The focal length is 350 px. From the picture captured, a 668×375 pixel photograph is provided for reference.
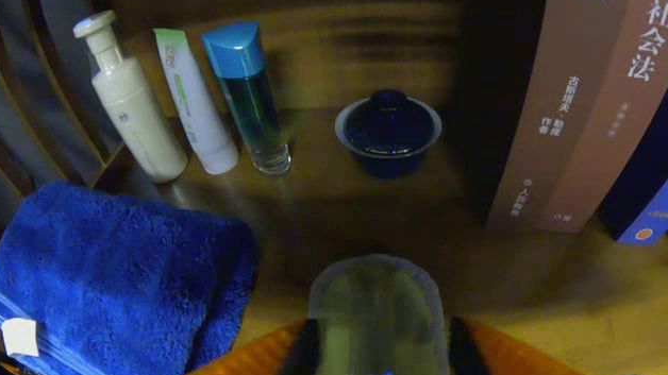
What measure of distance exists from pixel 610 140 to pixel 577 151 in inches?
0.79

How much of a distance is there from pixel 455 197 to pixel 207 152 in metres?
0.20

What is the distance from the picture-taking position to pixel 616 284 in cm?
16.6

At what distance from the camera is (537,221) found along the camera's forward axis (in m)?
0.20

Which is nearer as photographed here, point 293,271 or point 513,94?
point 513,94

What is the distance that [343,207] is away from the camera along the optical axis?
0.25m

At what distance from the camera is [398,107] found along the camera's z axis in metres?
0.23

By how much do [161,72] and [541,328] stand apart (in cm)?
41.9

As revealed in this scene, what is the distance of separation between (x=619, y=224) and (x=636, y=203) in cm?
2.8

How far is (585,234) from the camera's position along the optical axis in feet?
0.65

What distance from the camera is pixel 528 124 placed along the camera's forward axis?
145 mm

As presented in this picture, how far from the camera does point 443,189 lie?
250 mm

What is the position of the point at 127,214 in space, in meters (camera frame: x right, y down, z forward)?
(-0.126, 0.018, 0.184)

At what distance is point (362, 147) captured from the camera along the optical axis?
0.23m

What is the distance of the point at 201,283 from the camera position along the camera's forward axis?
162mm

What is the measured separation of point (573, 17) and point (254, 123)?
0.20m

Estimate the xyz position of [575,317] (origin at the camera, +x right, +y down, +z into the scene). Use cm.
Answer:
(14.3, 9.3, 16.0)

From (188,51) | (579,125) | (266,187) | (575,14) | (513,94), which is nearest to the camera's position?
(575,14)

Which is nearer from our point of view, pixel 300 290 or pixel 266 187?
pixel 300 290

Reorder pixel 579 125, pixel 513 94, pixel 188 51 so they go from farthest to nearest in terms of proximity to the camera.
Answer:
pixel 188 51, pixel 513 94, pixel 579 125

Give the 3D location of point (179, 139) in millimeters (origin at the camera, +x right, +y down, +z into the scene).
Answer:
(-158, -54, 326)

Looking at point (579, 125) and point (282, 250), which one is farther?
point (282, 250)
